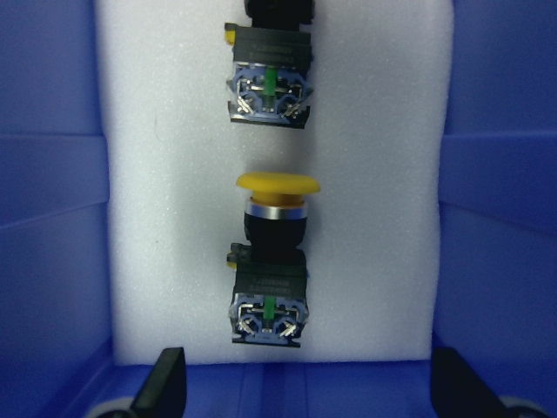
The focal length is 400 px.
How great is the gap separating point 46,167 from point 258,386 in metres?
0.140

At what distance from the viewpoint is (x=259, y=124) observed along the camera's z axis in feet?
0.569

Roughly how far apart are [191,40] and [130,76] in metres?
0.035

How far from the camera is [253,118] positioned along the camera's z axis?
173 mm

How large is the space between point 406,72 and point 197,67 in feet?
0.331

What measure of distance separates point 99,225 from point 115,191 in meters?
0.019

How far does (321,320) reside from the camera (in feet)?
0.705

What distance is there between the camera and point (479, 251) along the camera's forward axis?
0.169 metres

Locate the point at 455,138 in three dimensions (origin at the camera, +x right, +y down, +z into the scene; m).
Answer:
(0.080, -0.033, 0.185)

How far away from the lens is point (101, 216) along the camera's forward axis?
20.1 cm

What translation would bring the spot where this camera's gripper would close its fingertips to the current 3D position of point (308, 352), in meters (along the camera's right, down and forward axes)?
(0.002, 0.019, 0.057)

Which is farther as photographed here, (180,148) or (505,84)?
(180,148)

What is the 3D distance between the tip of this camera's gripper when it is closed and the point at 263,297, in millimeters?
36

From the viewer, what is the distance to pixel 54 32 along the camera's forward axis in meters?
0.162

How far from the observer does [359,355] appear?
0.217m

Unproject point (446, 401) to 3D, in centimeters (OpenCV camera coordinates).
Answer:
(5.4, 6.2, 13.2)

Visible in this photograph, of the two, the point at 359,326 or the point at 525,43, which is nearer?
the point at 525,43

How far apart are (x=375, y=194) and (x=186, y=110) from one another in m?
0.103

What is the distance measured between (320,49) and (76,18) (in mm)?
111

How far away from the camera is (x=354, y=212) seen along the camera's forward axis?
0.206 metres

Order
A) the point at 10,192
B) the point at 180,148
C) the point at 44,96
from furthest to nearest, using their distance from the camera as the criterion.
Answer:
the point at 180,148, the point at 44,96, the point at 10,192

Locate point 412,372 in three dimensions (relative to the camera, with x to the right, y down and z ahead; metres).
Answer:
(0.069, 0.084, 0.211)

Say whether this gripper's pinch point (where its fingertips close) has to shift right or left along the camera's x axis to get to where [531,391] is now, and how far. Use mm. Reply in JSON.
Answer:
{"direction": "right", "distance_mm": 72}

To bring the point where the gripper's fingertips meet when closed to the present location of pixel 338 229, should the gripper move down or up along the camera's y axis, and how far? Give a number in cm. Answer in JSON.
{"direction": "up", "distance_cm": 4.8}

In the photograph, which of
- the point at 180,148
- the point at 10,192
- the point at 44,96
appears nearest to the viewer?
the point at 10,192

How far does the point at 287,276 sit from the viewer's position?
7.15 inches

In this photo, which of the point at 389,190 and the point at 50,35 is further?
the point at 389,190
